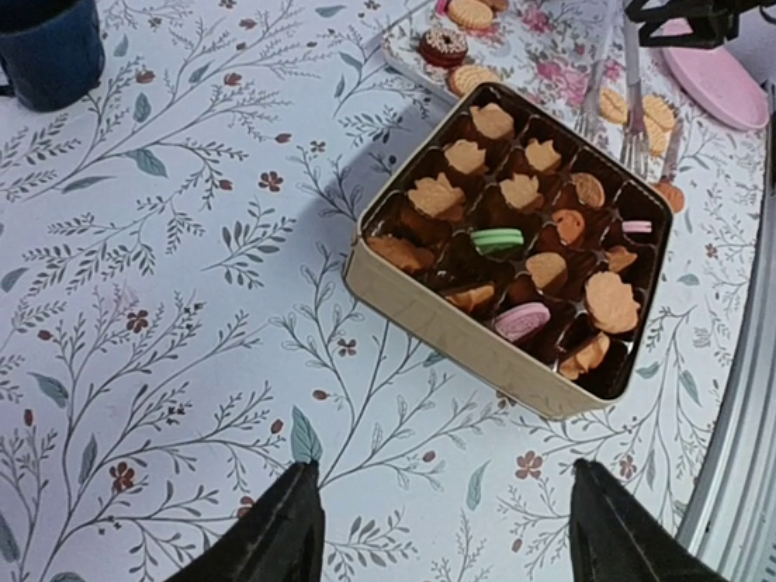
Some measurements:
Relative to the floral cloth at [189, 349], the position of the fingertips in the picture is lower.
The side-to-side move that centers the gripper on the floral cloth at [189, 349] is 146 mm to the left.
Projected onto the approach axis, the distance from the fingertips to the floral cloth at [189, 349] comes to 129 mm.
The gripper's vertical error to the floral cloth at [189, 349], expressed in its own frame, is 71 mm down.
